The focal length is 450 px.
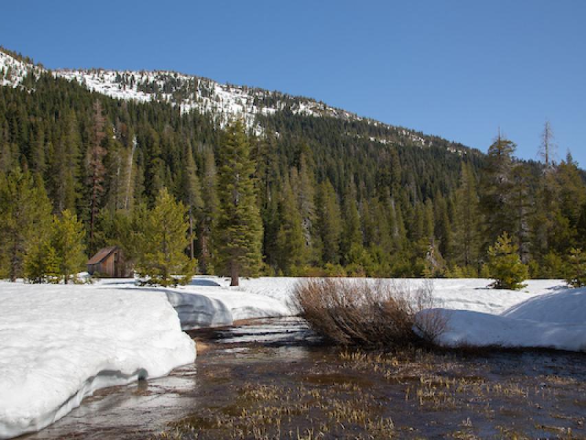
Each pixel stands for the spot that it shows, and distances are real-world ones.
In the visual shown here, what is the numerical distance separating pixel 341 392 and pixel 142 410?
3084mm

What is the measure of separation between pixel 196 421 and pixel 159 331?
15.5 ft

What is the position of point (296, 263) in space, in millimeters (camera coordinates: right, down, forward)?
(347, 4497, 46064)

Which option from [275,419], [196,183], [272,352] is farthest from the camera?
[196,183]

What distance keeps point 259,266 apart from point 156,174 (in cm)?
4427

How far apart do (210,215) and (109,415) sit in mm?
32798

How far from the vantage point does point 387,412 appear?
617 cm

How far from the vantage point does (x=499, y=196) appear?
30995mm

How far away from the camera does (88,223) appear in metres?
55.8

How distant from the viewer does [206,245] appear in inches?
1976

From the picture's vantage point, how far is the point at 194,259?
81.9ft

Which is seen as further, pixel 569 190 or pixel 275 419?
pixel 569 190

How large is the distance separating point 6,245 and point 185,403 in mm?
28000

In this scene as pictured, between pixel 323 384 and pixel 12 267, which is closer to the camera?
pixel 323 384

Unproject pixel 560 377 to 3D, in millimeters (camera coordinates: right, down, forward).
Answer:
(4908, 2897, 8238)

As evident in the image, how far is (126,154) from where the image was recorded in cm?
6659

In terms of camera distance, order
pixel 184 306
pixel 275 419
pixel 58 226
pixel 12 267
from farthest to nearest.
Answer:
pixel 12 267, pixel 58 226, pixel 184 306, pixel 275 419

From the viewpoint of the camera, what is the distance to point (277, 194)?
59274 millimetres

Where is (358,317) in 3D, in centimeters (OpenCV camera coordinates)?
(172, 254, 1169)

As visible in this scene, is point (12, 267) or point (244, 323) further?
point (12, 267)

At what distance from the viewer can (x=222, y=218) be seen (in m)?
28.3

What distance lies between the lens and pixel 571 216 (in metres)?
39.6

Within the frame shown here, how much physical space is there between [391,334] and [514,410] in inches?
212
